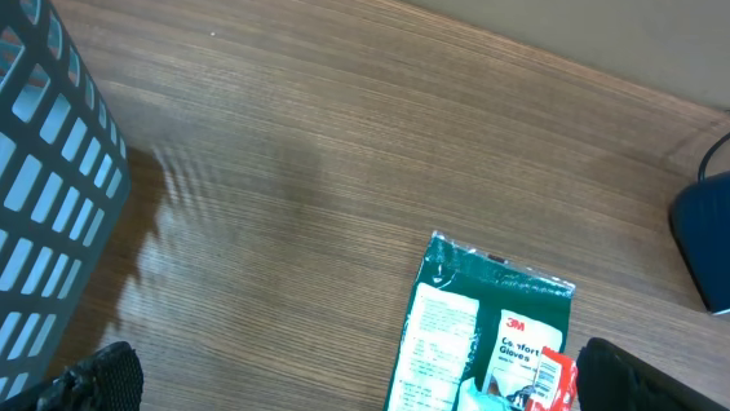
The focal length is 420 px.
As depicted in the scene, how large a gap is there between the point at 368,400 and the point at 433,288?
0.100 meters

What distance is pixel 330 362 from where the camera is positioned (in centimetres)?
32.2

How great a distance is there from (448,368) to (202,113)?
300mm

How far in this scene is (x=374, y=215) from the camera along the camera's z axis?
14.44 inches

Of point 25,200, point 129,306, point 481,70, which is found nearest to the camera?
point 25,200

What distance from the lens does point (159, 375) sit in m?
0.302

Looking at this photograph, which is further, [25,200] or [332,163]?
[332,163]

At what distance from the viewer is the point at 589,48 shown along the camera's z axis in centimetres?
44.1

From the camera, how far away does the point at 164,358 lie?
12.03 inches

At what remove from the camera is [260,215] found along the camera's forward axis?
1.153ft

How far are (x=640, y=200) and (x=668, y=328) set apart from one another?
0.122 metres

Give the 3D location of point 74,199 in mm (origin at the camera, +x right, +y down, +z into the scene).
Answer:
(-174, -3, 246)

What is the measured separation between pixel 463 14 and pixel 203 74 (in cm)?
27.2

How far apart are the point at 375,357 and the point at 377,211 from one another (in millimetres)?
122

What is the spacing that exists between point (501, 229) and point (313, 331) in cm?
19.0

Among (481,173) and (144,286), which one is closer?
(144,286)

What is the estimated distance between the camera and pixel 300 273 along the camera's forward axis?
0.341 metres

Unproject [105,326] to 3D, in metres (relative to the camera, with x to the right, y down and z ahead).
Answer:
(-0.194, 0.090, 0.307)

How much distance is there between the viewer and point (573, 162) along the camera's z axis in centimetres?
41.6

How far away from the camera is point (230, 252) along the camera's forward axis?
33.8cm

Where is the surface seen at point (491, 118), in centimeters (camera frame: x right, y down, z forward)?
(12.5, -8.6, 41.8)

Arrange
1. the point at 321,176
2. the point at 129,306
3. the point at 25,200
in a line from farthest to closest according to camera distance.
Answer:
the point at 321,176 → the point at 129,306 → the point at 25,200

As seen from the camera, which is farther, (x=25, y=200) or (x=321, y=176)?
(x=321, y=176)
